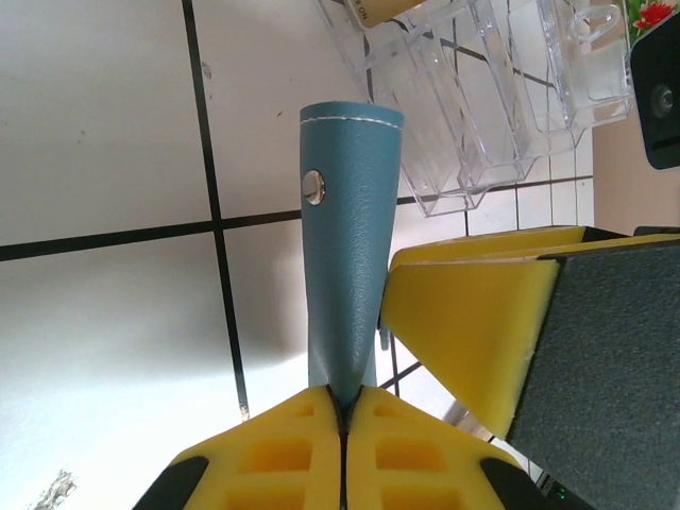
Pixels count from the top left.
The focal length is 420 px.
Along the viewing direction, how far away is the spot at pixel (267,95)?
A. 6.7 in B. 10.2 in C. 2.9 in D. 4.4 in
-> A
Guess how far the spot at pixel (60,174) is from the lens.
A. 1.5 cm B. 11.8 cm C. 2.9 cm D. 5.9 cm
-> B
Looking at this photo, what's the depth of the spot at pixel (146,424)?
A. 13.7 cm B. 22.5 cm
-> A
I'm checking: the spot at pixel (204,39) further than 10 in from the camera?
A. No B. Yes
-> A
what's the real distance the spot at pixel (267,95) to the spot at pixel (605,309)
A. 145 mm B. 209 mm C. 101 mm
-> A
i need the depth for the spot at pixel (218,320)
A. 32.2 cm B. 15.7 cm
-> B
